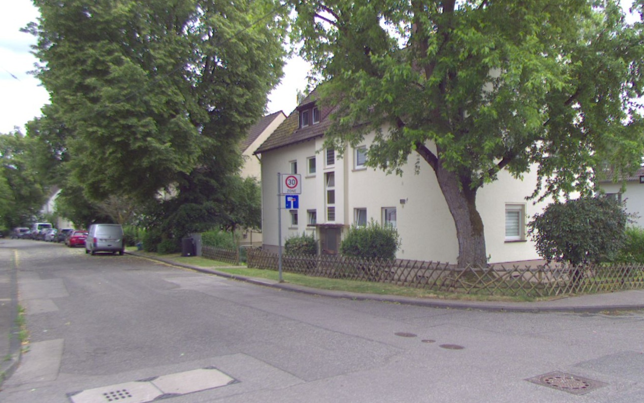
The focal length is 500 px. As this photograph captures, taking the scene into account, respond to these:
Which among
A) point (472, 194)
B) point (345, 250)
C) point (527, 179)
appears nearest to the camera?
point (472, 194)

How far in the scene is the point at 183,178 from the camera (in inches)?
1157

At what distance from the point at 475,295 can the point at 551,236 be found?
3.42 metres

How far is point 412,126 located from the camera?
11795mm

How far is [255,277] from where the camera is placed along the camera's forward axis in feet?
52.9

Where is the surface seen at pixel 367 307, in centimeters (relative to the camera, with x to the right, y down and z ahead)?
(93, 206, 1006)

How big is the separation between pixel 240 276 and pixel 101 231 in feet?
63.2

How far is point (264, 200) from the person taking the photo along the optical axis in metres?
33.2

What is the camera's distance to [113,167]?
92.5 feet

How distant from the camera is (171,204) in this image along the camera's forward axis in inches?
1193

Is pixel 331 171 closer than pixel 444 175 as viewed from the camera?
No

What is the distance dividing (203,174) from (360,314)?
22.5 meters

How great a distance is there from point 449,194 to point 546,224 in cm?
270

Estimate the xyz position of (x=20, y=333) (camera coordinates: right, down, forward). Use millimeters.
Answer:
(-4453, 1909, 7895)

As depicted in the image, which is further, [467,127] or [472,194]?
[472,194]

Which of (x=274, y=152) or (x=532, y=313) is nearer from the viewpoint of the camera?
(x=532, y=313)

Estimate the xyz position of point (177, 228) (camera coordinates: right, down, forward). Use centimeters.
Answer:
(-857, 160, 3124)

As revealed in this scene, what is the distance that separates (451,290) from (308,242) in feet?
49.0

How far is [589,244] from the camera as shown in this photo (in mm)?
11897

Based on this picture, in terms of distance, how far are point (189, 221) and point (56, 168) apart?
27142 mm

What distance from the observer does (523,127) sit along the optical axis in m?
12.0

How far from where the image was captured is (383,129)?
541 inches

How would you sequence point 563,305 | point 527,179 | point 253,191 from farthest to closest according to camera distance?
1. point 253,191
2. point 527,179
3. point 563,305
